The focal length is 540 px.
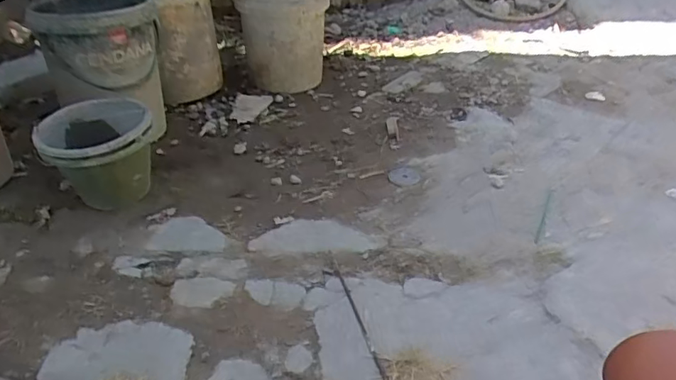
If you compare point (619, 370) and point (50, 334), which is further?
point (50, 334)

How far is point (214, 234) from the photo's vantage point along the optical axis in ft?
3.663

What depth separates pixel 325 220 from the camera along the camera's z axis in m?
1.186

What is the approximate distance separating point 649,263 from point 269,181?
0.830m

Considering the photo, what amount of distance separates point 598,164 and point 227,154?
961 mm

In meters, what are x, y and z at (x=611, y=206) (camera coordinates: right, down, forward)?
(0.620, 0.038, 1.213)

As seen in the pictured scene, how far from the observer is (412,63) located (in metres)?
1.916

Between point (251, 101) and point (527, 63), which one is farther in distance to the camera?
point (527, 63)

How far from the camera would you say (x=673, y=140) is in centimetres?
144.7

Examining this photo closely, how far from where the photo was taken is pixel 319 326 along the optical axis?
2.972ft

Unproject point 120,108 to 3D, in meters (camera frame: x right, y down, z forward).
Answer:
(-0.480, -0.181, 1.180)

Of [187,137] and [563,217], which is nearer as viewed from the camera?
[563,217]

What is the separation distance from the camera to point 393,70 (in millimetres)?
1841

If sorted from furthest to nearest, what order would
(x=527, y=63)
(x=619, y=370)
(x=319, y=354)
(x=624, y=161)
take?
(x=527, y=63) > (x=624, y=161) > (x=319, y=354) > (x=619, y=370)

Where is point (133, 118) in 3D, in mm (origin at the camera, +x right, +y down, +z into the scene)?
(-458, -160, 1197)

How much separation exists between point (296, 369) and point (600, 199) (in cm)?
82.3

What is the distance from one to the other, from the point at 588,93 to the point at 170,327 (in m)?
1.452

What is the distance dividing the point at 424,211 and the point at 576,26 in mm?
1403

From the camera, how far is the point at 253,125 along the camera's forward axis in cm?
149.5

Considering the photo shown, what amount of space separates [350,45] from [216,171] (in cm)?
92.0

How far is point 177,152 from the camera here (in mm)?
1386

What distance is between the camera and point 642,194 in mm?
1256

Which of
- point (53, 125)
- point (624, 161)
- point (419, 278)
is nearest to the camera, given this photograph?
point (419, 278)
